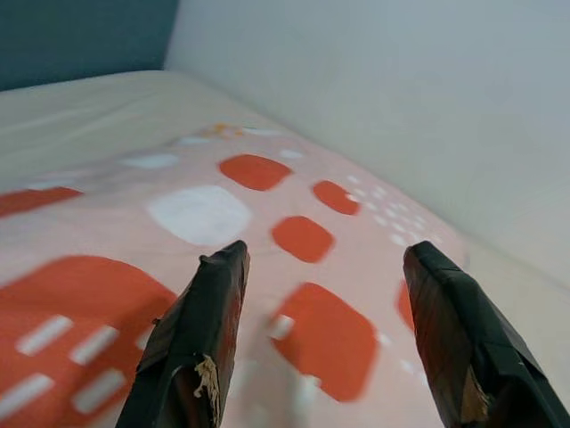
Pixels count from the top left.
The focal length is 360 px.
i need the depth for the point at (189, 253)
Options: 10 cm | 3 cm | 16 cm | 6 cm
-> 16 cm
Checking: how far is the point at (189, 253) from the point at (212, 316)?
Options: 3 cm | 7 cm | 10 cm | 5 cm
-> 10 cm
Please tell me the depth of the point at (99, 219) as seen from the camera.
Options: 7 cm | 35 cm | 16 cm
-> 16 cm
